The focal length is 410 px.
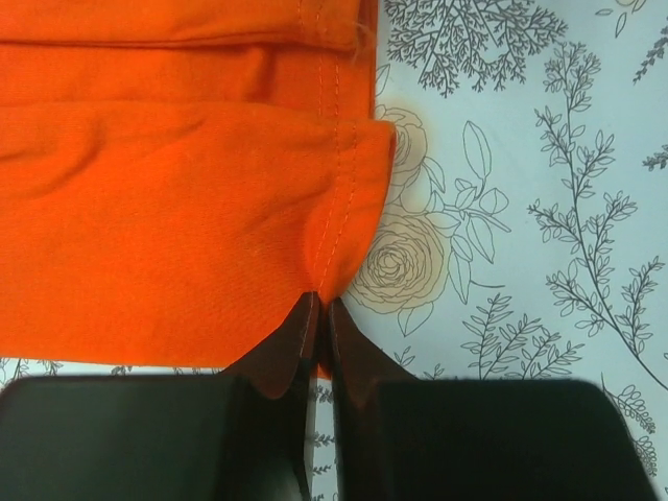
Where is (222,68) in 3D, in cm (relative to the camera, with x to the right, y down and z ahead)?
(-3.7, -6.7, 14.6)

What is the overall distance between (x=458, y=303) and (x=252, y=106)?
0.335 feet

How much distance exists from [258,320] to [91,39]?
11.9cm

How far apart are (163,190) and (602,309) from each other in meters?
0.164

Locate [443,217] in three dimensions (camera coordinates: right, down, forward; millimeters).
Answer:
(42, -13, 146)

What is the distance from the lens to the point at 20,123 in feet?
0.495

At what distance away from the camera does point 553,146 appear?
140 mm

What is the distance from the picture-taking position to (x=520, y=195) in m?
0.142

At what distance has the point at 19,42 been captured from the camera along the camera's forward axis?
151mm

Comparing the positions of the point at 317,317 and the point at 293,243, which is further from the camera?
the point at 293,243

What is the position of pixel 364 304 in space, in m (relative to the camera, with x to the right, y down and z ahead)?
(0.014, 0.018, 0.152)

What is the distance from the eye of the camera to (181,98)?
148mm

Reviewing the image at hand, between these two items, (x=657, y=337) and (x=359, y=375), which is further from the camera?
(x=657, y=337)

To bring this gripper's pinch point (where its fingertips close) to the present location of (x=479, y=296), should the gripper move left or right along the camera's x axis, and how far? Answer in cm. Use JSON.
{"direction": "right", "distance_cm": 5.7}

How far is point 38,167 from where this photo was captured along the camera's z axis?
15.3 centimetres

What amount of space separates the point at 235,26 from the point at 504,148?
0.101 meters

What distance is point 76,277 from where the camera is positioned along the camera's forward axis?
15.9 centimetres

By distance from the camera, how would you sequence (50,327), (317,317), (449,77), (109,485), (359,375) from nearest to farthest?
(109,485), (359,375), (317,317), (449,77), (50,327)

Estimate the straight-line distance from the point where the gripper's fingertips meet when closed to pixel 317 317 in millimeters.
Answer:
29

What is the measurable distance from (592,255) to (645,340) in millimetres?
36

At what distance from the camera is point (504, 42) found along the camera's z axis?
5.43 inches

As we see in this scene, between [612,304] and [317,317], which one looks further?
[612,304]

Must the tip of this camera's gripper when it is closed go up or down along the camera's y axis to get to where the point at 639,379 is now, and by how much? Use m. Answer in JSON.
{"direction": "down", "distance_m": 0.027}

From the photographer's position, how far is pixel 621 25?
0.134m

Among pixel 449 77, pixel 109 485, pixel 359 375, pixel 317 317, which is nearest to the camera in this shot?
pixel 109 485

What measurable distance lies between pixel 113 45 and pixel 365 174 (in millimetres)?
104

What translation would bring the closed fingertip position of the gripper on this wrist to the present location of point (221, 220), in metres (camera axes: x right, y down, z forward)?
(-0.037, -0.030, 0.001)
